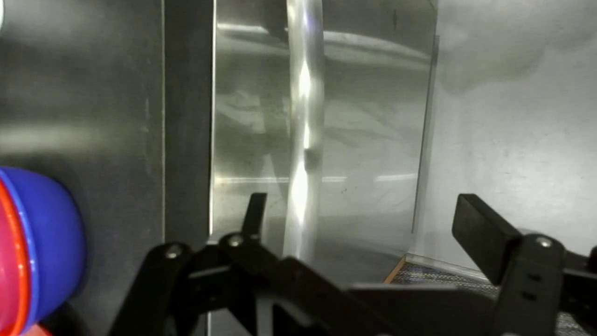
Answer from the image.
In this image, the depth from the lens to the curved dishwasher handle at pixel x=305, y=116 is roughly 24.5 cm.
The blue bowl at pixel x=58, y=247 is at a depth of 24.9 cm.
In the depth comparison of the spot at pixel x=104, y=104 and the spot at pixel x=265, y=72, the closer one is the spot at pixel x=104, y=104.
